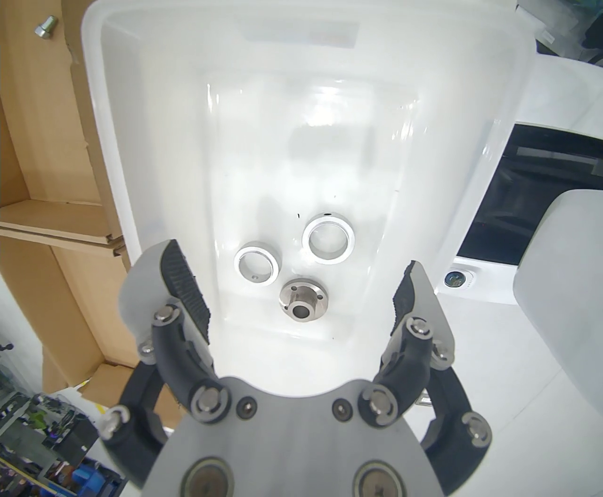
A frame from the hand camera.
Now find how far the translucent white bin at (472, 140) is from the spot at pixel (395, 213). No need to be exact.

8 centimeters

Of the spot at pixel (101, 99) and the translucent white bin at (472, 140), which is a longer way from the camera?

the translucent white bin at (472, 140)

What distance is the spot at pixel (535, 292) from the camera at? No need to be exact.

22 centimeters

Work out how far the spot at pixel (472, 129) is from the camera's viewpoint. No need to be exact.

16 centimeters

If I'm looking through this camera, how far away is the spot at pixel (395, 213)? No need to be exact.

20 centimeters

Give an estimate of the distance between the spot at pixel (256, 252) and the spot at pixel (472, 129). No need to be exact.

21 centimeters

